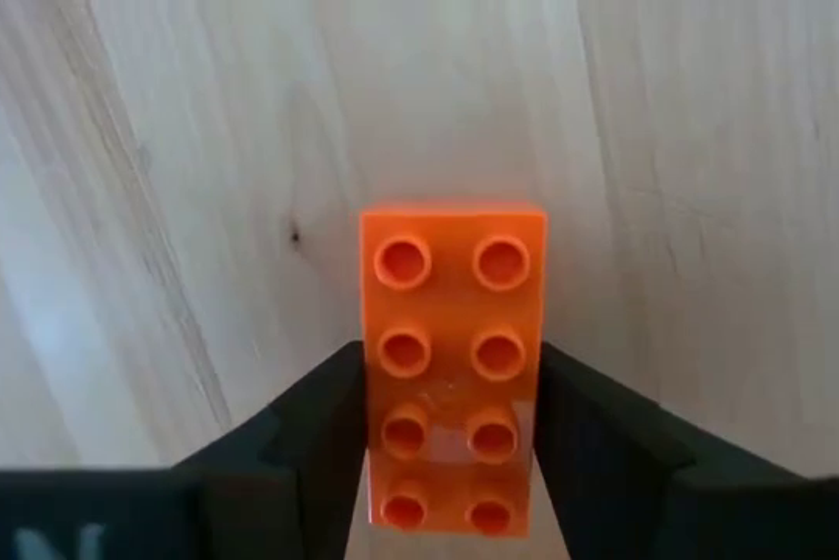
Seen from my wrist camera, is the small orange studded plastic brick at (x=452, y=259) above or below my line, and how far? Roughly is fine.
Jog 3cm up.

